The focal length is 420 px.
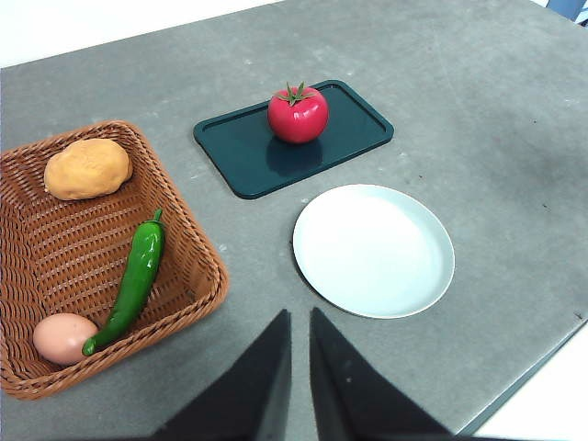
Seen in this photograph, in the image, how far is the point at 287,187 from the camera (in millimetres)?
551

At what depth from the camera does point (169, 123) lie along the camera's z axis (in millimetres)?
612

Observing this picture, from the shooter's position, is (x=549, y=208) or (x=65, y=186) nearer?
(x=65, y=186)

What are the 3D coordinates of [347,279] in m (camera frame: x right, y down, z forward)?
(0.052, 0.066, 0.465)

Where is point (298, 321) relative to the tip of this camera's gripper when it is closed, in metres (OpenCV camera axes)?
(-0.004, 0.075, 0.313)

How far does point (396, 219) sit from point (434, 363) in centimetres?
17.9

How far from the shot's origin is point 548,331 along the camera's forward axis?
44.9 cm

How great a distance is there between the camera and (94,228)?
480mm

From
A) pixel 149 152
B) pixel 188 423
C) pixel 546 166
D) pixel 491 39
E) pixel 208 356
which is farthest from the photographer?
pixel 491 39

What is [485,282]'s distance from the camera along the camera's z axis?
0.481 m

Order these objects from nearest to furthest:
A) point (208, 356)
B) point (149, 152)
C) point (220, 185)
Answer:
point (208, 356), point (149, 152), point (220, 185)

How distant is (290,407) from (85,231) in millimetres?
296

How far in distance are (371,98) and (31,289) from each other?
539 millimetres

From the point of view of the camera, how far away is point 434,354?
0.424 m

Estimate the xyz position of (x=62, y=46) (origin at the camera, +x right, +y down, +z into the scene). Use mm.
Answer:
(-396, -291, 697)

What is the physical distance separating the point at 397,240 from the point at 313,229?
10.2 centimetres

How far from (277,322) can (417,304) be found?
0.366 metres

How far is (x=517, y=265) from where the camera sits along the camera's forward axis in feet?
1.637

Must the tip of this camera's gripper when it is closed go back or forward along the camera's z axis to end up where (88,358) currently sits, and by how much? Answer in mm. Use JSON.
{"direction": "forward", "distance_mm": 215}

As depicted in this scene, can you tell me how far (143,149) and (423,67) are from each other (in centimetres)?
51.6

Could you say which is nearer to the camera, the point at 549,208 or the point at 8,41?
the point at 549,208

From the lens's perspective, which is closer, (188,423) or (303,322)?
(188,423)

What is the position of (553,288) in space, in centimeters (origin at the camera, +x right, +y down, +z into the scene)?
(29.0, 7.8, 48.2)

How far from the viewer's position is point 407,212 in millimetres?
526

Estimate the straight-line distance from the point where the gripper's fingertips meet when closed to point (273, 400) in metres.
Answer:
0.036

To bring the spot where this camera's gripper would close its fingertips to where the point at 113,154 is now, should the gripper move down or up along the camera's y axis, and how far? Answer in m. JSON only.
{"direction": "up", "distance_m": 0.105}

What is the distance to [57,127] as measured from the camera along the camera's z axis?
0.591 meters
